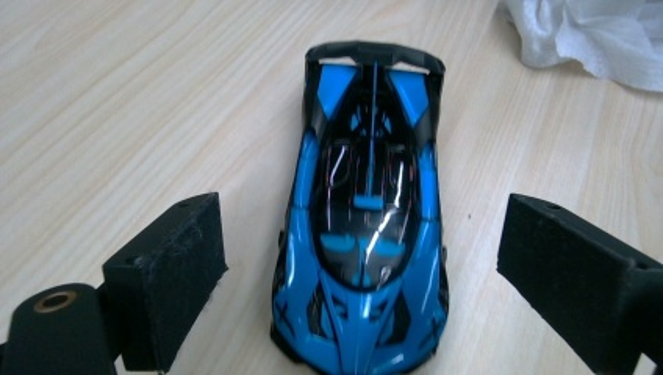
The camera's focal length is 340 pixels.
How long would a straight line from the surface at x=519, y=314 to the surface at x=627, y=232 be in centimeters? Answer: 7.4 centimetres
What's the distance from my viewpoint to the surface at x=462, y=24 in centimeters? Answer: 22.5 centimetres
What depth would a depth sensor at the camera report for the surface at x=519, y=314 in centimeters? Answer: 14.7 centimetres
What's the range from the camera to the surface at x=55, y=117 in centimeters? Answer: 18.4 centimetres
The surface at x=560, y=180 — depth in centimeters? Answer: 17.6 centimetres
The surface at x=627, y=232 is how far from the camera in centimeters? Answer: 16.5 centimetres
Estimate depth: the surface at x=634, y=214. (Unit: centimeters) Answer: 16.9 centimetres
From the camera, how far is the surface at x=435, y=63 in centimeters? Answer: 16.8 centimetres
